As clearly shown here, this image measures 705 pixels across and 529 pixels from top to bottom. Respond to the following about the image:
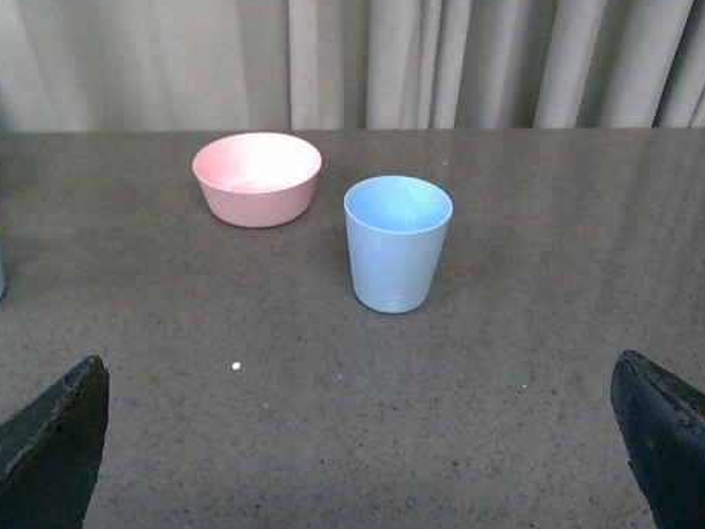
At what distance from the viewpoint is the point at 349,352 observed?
1.419 feet

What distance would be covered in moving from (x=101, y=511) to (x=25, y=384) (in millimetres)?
119

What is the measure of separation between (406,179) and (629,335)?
0.651 feet

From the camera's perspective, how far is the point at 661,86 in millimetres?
725

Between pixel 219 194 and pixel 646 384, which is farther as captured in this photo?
pixel 219 194

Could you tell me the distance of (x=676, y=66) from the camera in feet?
2.35

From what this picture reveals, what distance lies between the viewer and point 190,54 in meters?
0.67

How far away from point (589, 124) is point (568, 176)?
155mm

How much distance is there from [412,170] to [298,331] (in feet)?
0.92

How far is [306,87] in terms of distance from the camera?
2.278ft

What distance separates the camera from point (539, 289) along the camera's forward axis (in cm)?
50.1

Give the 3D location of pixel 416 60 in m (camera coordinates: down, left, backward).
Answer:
(-0.228, -0.071, -0.675)

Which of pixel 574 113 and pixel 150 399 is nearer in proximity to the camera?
pixel 150 399

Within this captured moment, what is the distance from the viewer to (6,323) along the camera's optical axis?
44.0 centimetres

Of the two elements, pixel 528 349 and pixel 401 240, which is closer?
pixel 401 240

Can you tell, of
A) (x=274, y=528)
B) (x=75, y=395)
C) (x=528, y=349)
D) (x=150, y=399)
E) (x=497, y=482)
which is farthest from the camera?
(x=528, y=349)

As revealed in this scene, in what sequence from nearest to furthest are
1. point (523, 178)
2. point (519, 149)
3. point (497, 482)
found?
point (497, 482) < point (523, 178) < point (519, 149)

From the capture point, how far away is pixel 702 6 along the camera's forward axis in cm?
66.4

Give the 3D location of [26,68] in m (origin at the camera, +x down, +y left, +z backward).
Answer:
(-0.226, 0.375, -0.662)

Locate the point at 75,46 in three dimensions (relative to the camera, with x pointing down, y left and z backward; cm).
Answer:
(-25.0, 31.7, -66.2)

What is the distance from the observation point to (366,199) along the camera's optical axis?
1.523 feet

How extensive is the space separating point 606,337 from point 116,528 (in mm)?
349

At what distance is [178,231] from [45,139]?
0.933 ft
